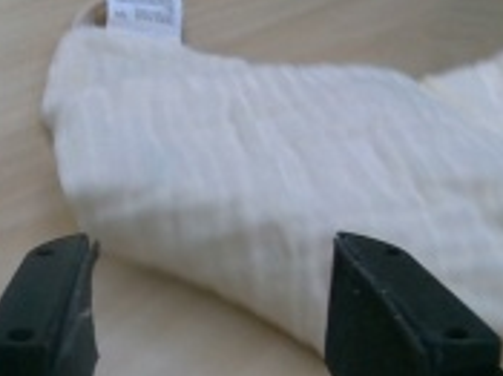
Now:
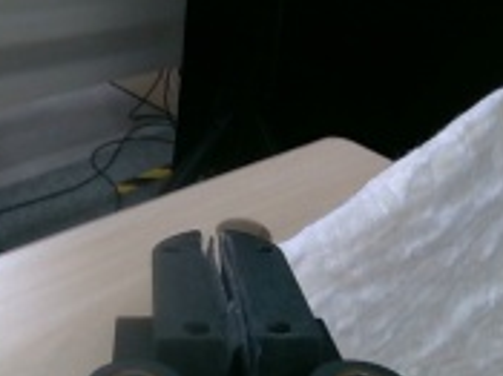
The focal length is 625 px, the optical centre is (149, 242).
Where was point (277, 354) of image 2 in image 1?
on the gripper
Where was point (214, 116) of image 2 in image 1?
out of view
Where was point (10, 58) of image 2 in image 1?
out of view
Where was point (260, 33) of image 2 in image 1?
out of view
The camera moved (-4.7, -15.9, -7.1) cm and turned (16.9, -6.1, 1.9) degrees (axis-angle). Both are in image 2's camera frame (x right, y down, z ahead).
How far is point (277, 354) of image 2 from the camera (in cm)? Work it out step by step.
Match in image 1: it moves with the camera, so can't triangulate
Estimated depth ≈ 7.6 cm
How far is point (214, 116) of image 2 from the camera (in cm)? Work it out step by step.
Match in image 1: out of view, so can't triangulate
Estimated depth ≈ 154.1 cm
